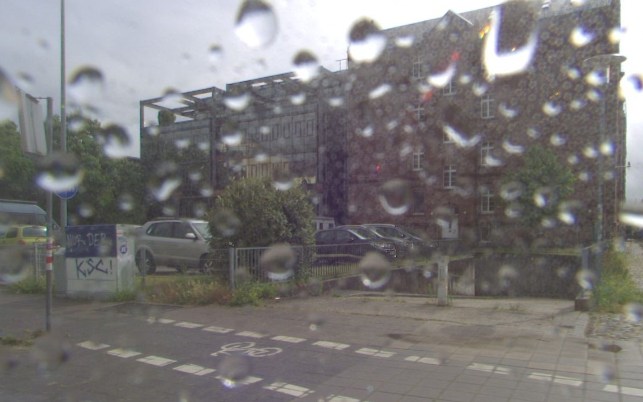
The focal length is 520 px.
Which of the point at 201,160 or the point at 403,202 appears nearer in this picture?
the point at 403,202

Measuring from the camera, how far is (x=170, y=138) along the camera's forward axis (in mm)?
62790

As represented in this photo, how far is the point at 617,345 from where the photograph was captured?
6.89 m

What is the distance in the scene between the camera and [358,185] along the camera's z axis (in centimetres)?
4985

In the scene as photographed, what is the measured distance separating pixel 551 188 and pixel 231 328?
31.7 metres

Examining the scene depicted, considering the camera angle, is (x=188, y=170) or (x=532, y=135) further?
(x=188, y=170)

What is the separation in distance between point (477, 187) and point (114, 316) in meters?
38.9

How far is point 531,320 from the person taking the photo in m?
9.20

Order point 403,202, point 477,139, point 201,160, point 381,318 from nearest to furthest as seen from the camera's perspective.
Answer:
1. point 381,318
2. point 477,139
3. point 403,202
4. point 201,160

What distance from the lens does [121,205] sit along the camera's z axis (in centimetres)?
5637

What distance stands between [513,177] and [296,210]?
26573 millimetres

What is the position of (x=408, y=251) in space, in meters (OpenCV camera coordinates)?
(3.19, 1.79, 19.19)

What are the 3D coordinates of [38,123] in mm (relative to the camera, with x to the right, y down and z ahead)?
(-4328, -1128, 8095)

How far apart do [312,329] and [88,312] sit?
459 centimetres

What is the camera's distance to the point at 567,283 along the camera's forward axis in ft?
97.6

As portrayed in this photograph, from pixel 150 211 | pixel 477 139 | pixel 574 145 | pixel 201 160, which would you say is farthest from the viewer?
pixel 150 211

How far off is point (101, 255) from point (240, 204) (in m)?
3.29

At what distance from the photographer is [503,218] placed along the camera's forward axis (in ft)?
141

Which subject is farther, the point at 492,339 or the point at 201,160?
the point at 201,160

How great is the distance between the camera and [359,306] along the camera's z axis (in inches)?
415

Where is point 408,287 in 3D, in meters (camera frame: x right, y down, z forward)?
(3.15, 3.00, 18.80)

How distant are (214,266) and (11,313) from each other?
171 inches

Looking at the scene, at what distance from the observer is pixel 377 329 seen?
315 inches
